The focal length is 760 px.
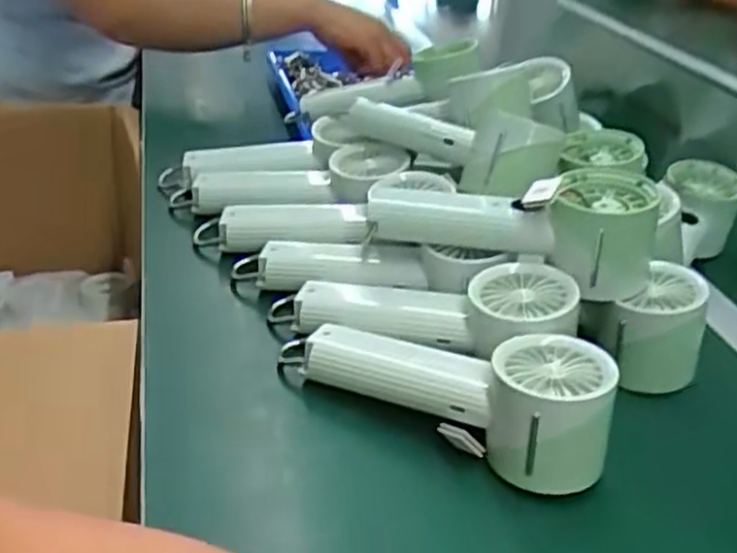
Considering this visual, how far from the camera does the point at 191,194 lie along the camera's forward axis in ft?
1.992

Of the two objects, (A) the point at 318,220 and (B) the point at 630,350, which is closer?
(B) the point at 630,350

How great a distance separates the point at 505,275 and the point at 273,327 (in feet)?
0.503

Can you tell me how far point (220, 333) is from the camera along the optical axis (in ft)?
1.716

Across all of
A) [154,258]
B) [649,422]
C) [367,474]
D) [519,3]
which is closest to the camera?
[367,474]

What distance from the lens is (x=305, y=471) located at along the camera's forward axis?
1.312 feet

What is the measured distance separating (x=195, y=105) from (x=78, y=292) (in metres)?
0.275

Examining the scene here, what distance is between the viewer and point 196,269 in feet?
1.910

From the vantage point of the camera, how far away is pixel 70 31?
945 millimetres

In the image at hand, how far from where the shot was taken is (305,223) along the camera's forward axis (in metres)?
0.560

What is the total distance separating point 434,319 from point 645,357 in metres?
0.130

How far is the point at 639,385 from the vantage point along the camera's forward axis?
471 millimetres

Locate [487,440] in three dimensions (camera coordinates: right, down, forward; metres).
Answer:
(0.063, 0.087, 0.402)

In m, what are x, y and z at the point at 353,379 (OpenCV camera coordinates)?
(-0.008, 0.060, 0.442)

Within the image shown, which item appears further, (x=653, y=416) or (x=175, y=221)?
(x=175, y=221)

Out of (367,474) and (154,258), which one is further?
(154,258)

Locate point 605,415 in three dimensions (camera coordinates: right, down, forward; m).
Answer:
(0.115, 0.068, 0.370)

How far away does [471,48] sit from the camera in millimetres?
696

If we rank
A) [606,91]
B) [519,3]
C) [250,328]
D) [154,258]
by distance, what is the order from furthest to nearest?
[606,91] > [519,3] > [154,258] > [250,328]

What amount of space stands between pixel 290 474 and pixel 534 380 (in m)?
0.135

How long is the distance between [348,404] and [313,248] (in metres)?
0.135

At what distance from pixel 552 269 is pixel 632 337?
64 millimetres

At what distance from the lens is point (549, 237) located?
1.514 ft
